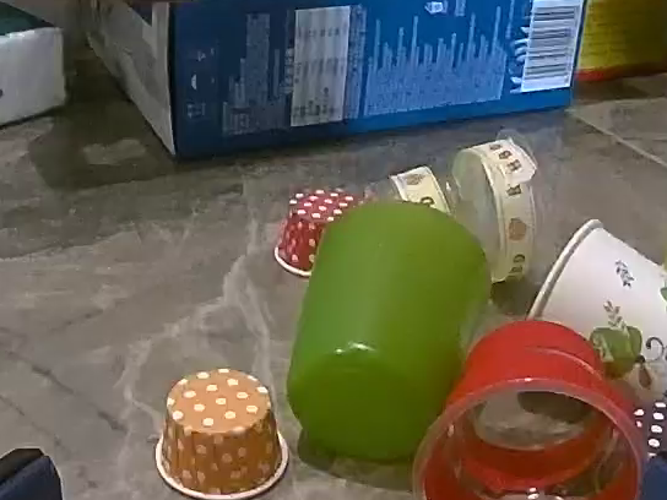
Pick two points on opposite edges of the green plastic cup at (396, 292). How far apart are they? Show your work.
Actual size ~ 10.2 cm
Opposite edges: (345, 457), (424, 204)
Size in the image = sqrt((424 - 345)**2 + (457 - 204)**2) = 265 px
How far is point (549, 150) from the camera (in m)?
0.600
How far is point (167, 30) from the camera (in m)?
0.508
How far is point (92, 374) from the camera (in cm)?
37.2
